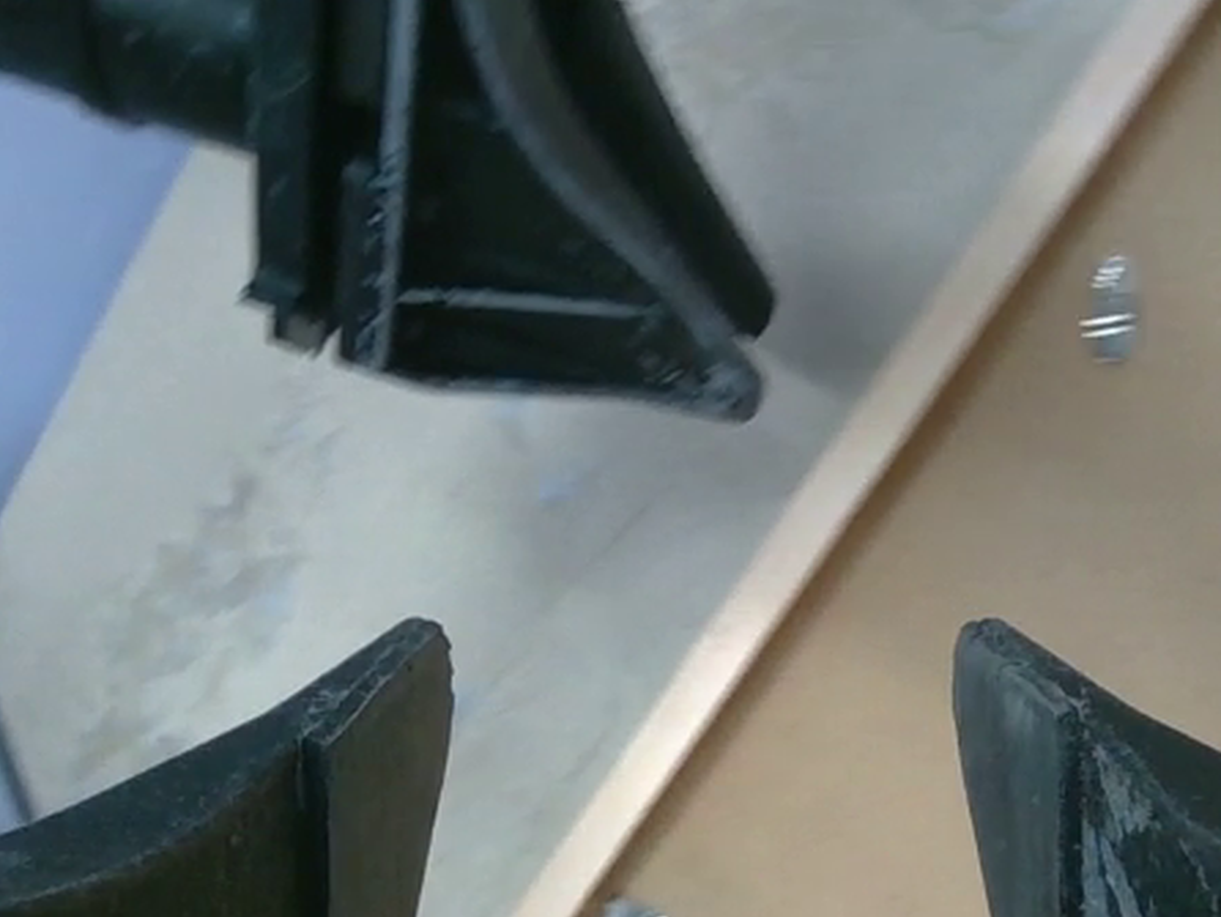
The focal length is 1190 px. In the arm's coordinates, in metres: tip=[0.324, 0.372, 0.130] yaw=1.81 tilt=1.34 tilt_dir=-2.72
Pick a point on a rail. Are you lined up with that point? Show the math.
Rail: at (902, 433)
Spot straight below the gripper: (1051, 763)
Error right in the picture ≈ -0.017 m
Error up in the picture ≈ 0.067 m
Picture right, in the arm's axes = (cos(yaw), sin(yaw)) = (cos(1.81), sin(1.81)) = (-0.237, 0.972)
Picture up, in the arm's axes = (-sin(yaw), cos(yaw)) = (-0.972, -0.237)
Move = error right × picture right + error up × picture up = -0.017 × (-0.237, 0.972) + 0.067 × (-0.972, -0.237) = (-0.061, -0.032) m
New position = tip + move = (0.324, 0.372) + (-0.061, -0.032) = (0.263, 0.340) m
Length of the move = √((-0.061)² + (-0.032)²) = 0.069 m
Lined up (within 0.02 m)? 0.069 ≥ 0.02, so no
